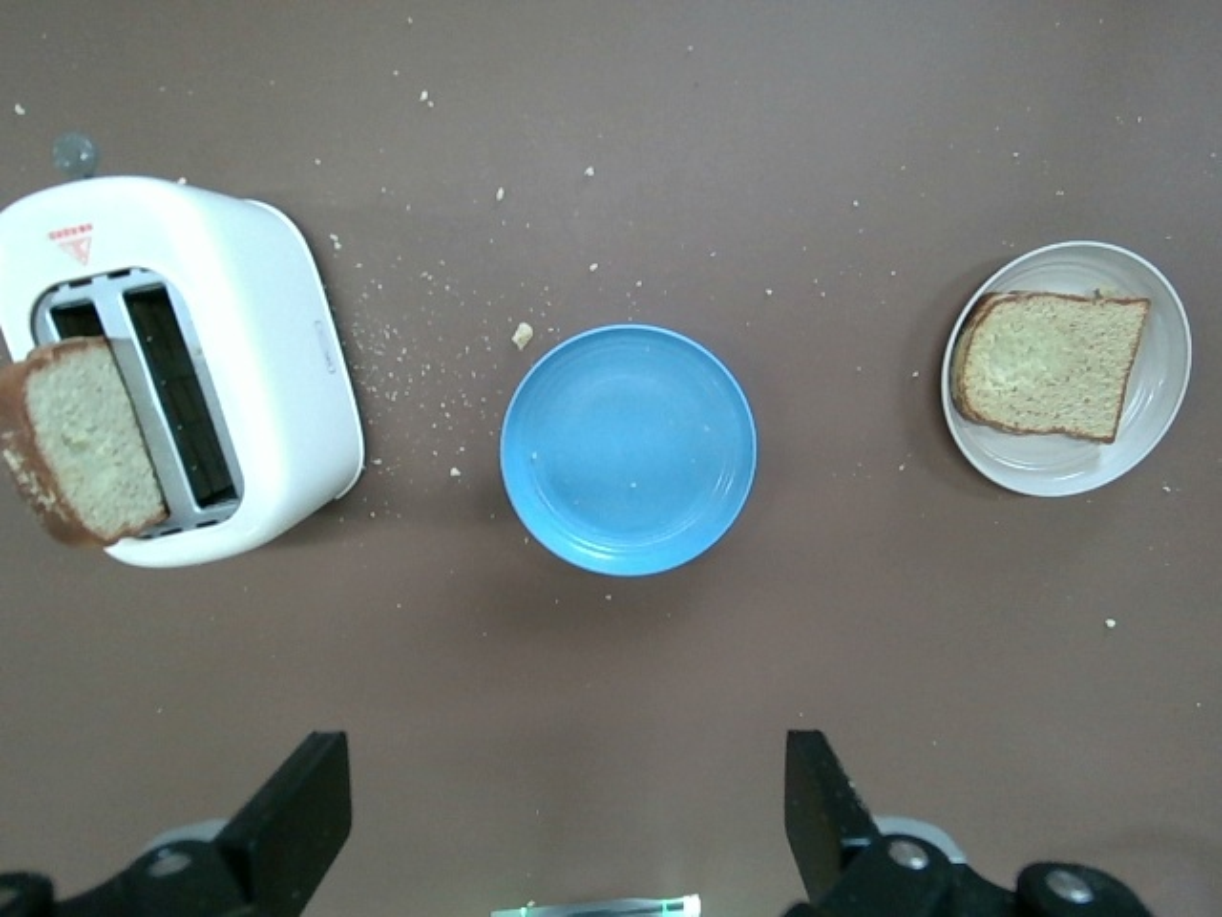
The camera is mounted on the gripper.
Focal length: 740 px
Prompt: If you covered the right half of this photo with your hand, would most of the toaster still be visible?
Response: yes

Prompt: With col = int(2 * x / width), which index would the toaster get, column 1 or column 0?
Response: column 0

